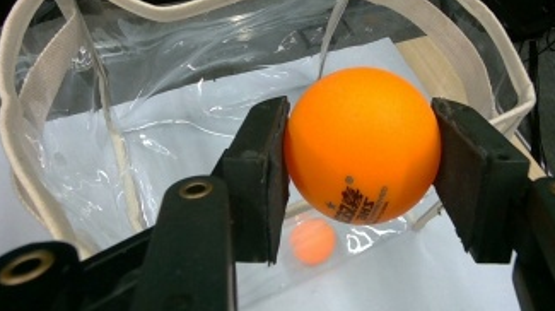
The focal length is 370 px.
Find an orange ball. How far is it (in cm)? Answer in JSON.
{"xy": [313, 238], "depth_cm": 32.9}
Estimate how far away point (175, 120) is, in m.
0.392
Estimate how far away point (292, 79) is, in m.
0.448
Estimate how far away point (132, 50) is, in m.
0.292
